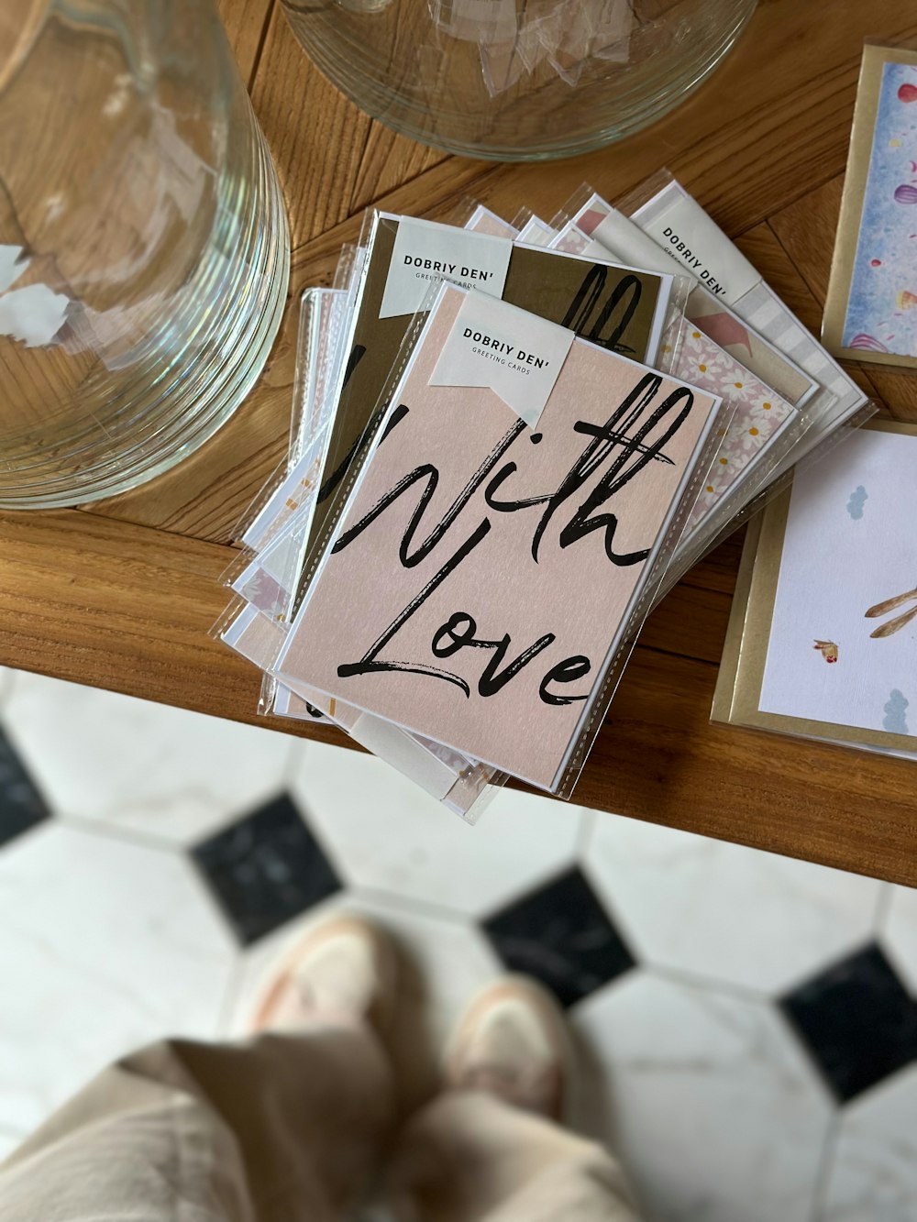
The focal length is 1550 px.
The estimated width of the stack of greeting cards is 16 cm.
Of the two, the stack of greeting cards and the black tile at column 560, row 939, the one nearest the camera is the stack of greeting cards.
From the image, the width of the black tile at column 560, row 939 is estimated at 8 cm.
